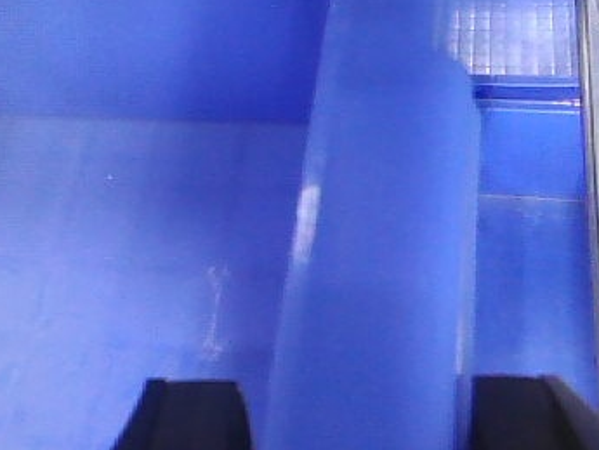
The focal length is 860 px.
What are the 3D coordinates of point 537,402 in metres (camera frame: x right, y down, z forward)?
(0.029, 0.021, 0.104)

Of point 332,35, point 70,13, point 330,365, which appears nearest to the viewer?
point 330,365

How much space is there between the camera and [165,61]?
0.949ft

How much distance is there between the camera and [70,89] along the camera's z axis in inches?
12.26

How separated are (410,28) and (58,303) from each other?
0.204 meters

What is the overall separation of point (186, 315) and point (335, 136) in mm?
184

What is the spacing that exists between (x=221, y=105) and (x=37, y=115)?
0.239 feet

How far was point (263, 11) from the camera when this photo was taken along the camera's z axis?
25.8cm

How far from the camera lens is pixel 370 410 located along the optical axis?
0.095m

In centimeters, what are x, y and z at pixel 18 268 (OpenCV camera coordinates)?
(-9.7, 1.5, 30.5)

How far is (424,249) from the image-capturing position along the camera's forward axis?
106 millimetres

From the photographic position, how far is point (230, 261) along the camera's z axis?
0.298 meters

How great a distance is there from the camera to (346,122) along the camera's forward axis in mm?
116

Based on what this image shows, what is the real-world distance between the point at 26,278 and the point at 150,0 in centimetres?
10.8

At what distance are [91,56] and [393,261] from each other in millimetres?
213

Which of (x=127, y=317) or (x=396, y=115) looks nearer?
(x=396, y=115)

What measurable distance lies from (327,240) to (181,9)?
0.569ft

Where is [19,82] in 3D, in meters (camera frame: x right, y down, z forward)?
(-0.099, -0.051, 0.311)

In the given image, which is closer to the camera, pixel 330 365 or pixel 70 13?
pixel 330 365

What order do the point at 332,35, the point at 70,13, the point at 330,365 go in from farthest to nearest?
the point at 70,13 > the point at 332,35 > the point at 330,365

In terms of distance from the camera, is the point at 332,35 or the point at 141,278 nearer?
the point at 332,35

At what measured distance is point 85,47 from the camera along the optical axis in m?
0.288

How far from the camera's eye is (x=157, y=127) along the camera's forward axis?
32.3 centimetres
